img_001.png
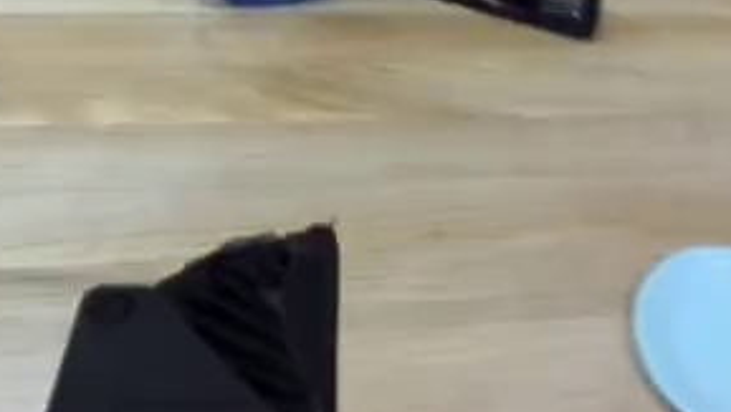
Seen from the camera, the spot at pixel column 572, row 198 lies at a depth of 530 millimeters.
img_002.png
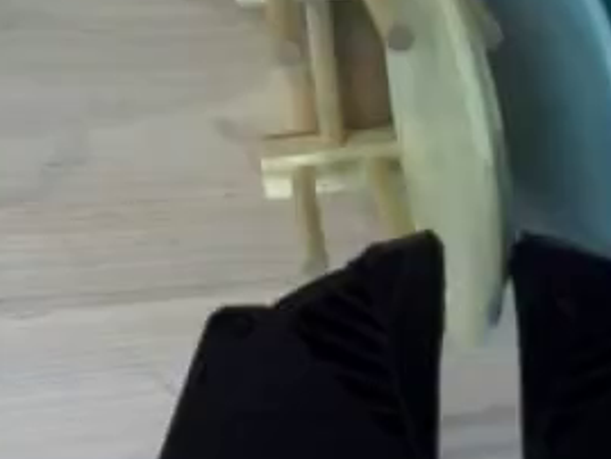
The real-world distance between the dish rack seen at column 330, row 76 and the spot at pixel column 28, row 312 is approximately 140 millimeters.
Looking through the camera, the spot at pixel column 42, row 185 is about 295 millimeters away.
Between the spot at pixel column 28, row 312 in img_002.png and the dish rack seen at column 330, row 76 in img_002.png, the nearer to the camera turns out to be the dish rack seen at column 330, row 76 in img_002.png.
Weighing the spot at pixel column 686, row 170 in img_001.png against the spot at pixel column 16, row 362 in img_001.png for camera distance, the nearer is the spot at pixel column 16, row 362 in img_001.png.
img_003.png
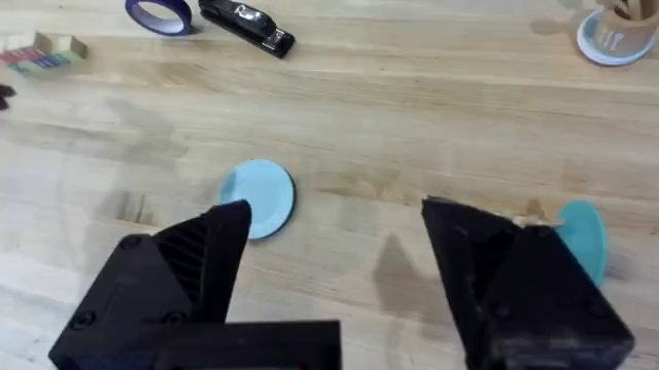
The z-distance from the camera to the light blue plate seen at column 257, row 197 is 532 millimeters.
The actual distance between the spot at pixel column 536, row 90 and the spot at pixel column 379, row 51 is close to 219 millimeters.
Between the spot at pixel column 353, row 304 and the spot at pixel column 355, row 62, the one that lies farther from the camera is the spot at pixel column 355, row 62.
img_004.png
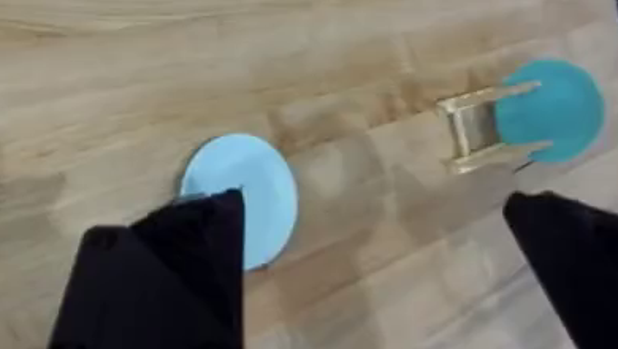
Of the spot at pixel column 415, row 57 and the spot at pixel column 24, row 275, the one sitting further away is the spot at pixel column 415, row 57.
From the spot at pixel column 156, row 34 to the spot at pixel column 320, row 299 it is 277 millimeters.
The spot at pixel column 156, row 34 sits 458 millimeters from the camera.
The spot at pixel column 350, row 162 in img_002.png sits 277 millimeters from the camera.
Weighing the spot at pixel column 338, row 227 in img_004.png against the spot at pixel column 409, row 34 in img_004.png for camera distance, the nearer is the spot at pixel column 338, row 227 in img_004.png.
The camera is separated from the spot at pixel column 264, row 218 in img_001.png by 494 millimeters.
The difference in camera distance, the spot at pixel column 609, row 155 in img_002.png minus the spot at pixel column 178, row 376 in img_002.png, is -161 millimeters.
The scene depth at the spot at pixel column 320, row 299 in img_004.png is 536 millimeters.
